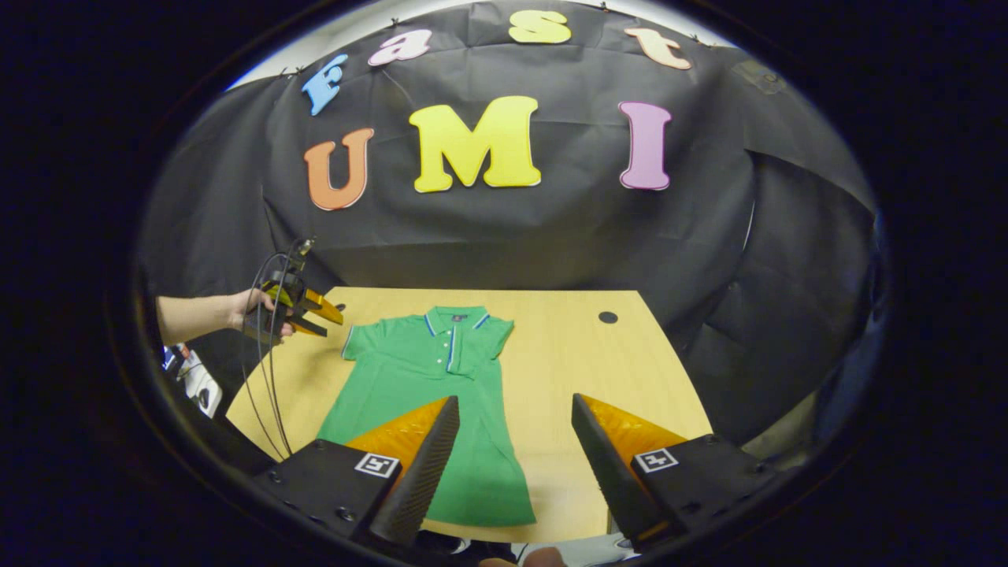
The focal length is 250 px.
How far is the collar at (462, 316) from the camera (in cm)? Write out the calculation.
Real span ≈ 16.6 cm
Edge pixels: (426, 322), (487, 312)
Span in the image = √((487 - 426)² + (322 - 312)²) = 62 px
Distance from the camera = focal length · real span / span in the image = 250 · 16.6 / 62 = 66.9 cm
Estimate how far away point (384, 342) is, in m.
0.57
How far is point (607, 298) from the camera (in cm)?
72.2
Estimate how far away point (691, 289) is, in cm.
69.5
